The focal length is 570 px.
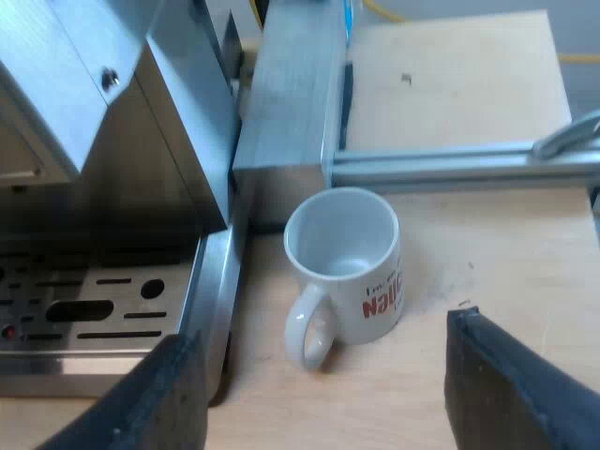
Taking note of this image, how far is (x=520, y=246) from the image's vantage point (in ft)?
1.561

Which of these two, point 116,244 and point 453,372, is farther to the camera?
point 116,244

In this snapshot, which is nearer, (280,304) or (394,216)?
(394,216)

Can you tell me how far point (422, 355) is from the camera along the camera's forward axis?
0.431 m

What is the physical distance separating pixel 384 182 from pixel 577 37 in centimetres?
80.6

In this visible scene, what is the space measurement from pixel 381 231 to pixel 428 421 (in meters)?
0.137

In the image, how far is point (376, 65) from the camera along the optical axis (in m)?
0.658

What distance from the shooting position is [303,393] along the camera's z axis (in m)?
0.429

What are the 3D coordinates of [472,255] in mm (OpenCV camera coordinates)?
(136, 17, 478)

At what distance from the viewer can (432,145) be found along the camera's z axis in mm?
566

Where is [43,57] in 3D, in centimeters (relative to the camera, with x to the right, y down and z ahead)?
(-11.6, -7.8, 25.3)

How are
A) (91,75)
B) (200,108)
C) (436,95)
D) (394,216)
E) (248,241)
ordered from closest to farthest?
(91,75) → (394,216) → (200,108) → (248,241) → (436,95)

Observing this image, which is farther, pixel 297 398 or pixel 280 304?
pixel 280 304

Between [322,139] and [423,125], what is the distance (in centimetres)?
15.4

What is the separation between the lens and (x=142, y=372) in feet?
0.315

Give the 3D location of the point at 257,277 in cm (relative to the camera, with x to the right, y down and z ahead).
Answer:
(-4.5, 3.7, 50.2)

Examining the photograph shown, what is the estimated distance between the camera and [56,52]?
0.860 feet

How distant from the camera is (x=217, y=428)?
0.424m

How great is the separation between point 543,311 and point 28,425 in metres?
0.408

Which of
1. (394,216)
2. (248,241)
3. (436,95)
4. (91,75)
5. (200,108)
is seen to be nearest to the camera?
(91,75)

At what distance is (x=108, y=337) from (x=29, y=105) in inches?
8.79

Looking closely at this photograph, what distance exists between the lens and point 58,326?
1.429 ft

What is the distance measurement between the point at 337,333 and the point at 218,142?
180mm
